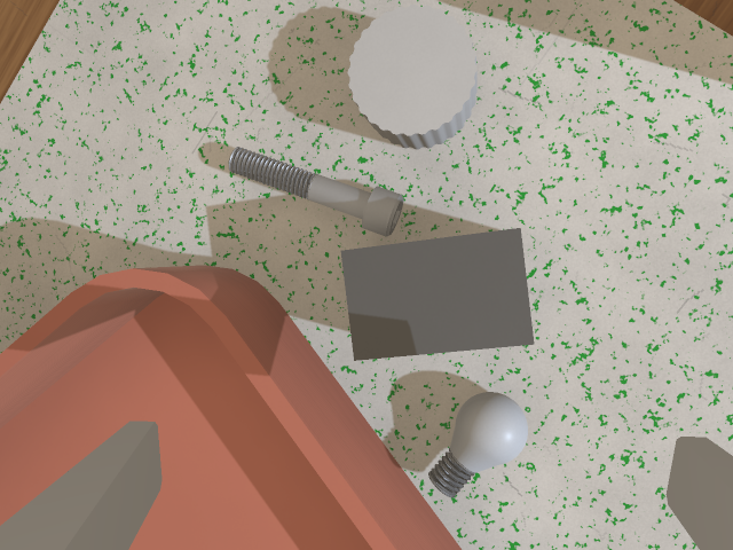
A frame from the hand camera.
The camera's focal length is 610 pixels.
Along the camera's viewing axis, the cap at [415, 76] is 7.5 inches out.
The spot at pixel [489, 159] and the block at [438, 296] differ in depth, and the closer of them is the block at [438, 296].
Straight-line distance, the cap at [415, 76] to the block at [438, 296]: 2.8 inches.
